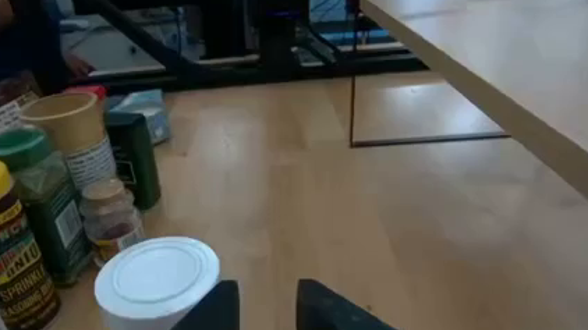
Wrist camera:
If an object at the centre and the green-lidded jar seen at x=21, y=146 were listed from left to right, would the green-lidded jar seen at x=21, y=146 be listed before or after the centre object?
[a] before
[b] after
a
Suppose a grasp at the current spot misses the small jar seen at x=114, y=229. Seen from the camera, which side of the empty grasp is the small jar seen at x=114, y=229 on, left or right?
[a] right
[b] left
b
If the arm is centered on the green-lidded jar seen at x=21, y=146 and needs to be centered on the small jar seen at x=114, y=229, does it move left or right in the camera view?
[a] right
[b] left
a
